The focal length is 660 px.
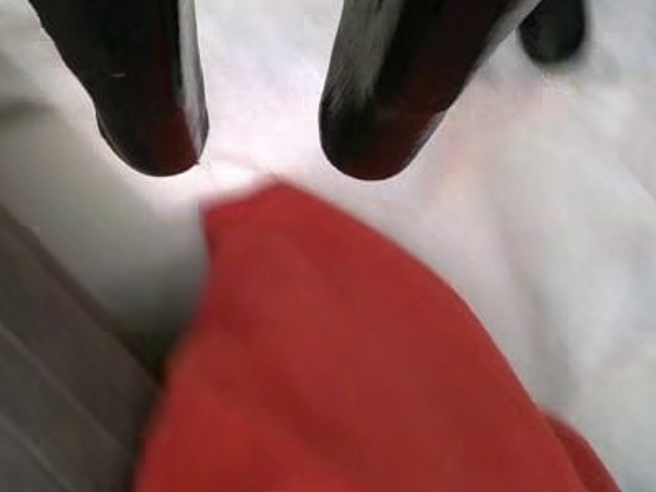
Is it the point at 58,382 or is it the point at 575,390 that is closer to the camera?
the point at 58,382

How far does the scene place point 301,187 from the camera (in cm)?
65.5

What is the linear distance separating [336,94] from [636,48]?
0.69 meters

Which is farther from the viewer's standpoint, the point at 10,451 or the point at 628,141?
the point at 628,141

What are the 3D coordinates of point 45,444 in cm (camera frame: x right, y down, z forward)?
(-12.2, 8.6, 27.7)

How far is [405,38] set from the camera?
67 mm

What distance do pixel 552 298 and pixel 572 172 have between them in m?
0.13

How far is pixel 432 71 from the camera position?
0.07 m

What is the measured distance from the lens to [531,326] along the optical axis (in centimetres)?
73.2

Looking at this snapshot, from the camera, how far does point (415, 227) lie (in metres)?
0.68

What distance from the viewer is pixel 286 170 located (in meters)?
0.65

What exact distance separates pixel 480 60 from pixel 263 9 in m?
0.58

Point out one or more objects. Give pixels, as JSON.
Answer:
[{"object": "red pillow", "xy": [384, 416]}]

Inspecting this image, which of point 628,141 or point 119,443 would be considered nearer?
point 119,443

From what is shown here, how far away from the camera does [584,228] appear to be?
714 millimetres

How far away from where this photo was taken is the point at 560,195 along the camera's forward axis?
2.300 ft

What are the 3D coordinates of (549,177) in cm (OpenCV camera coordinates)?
(22.4, -7.1, 69.4)

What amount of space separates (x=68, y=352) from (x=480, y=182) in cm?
46.8
